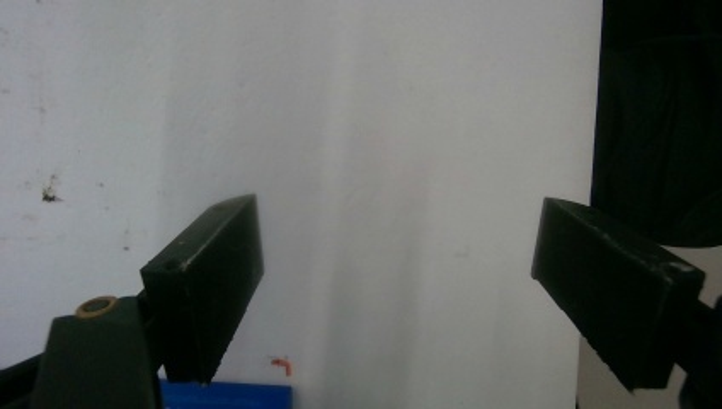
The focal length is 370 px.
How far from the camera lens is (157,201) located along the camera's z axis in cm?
17.4

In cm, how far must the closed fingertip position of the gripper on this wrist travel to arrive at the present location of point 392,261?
6.7

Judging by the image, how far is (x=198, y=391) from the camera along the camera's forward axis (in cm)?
17.4

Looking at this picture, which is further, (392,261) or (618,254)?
(392,261)

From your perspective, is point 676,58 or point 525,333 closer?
point 525,333

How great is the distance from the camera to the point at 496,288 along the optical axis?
0.179 m

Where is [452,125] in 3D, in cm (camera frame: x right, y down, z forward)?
(4.3, -3.8, 17.5)

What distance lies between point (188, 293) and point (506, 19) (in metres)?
0.179

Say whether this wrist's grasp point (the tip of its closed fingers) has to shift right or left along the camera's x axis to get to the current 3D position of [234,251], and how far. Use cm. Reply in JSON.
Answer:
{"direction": "left", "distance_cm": 3.9}

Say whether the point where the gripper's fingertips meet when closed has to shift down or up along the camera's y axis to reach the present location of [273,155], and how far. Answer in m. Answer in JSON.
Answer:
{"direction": "up", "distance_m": 0.030}

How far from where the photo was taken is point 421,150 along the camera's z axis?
17.5cm

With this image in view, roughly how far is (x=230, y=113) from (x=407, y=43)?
89 mm

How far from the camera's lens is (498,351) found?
181 millimetres

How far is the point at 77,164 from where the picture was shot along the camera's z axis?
173mm

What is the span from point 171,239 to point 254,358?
70 mm

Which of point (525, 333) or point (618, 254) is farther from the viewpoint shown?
point (525, 333)

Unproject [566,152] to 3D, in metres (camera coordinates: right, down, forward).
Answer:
(0.098, -0.025, 0.176)

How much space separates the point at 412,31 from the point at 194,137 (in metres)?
0.113

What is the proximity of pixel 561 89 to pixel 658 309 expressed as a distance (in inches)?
5.48

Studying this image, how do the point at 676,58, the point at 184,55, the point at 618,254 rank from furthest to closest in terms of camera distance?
the point at 676,58
the point at 184,55
the point at 618,254

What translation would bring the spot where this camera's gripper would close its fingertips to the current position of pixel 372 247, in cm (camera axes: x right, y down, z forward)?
(-0.4, 1.3, 6.3)

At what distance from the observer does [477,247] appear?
178 mm

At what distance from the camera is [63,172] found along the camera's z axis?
17.3 cm

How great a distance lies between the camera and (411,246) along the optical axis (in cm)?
17.7

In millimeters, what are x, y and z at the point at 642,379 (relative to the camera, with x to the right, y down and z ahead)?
(53, 33, 69)

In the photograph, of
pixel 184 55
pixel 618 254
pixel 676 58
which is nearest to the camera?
pixel 618 254

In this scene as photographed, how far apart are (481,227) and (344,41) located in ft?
0.357
